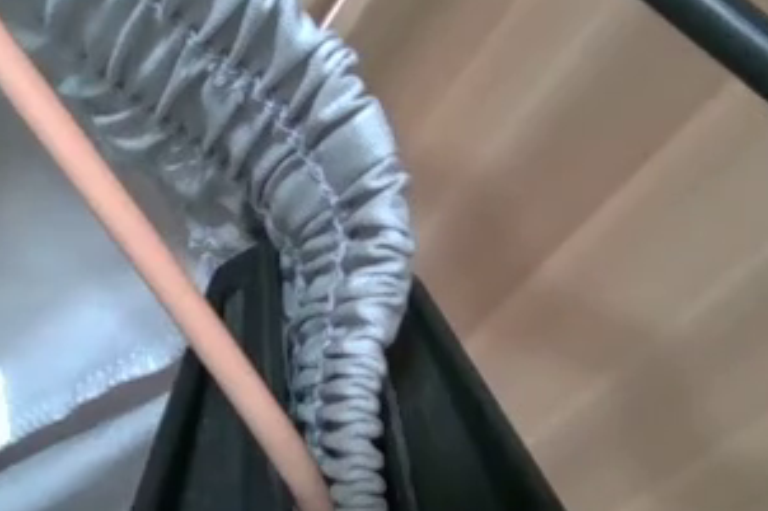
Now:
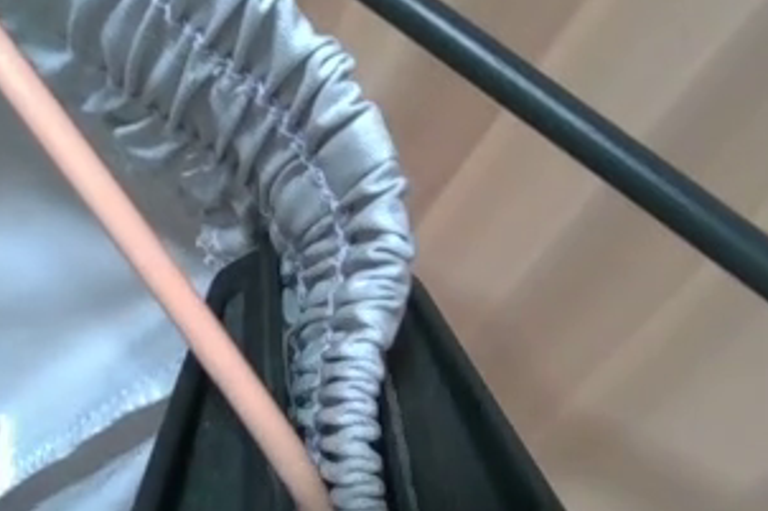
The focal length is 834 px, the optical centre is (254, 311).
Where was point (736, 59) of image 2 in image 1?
out of view
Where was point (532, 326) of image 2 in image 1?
[695, 341]
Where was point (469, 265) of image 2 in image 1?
[629, 267]
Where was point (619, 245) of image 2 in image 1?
out of view
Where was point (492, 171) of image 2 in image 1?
[674, 164]
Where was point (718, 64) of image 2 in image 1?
out of view
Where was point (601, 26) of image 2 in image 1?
out of view
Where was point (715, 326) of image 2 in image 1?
out of view
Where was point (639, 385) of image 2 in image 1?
out of view
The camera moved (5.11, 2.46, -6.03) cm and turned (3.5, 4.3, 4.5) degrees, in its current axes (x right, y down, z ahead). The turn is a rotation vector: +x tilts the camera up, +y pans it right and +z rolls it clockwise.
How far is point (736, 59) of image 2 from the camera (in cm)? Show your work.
In image 1: out of view, so can't triangulate
Depth by eye: about 55.4 cm
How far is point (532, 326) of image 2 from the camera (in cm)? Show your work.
In image 1: (695, 341)
Lens distortion: small
With the camera's turn undone = (695, 341) rotated by (-3.5, -4.3, -4.5) degrees = (622, 359)
Shift in x = 622 - 532 = 90 px
Pixels from centre = 622 - 254 = 368 px
Depth = (focal length * move right - pixels from centre * move ahead) / shift = (834 * 5.11 - 368 * (-6.03)) / 90 = (4261.74 - (-2219.04)) / 90 = 6480.78 / 90 = 72.0 cm
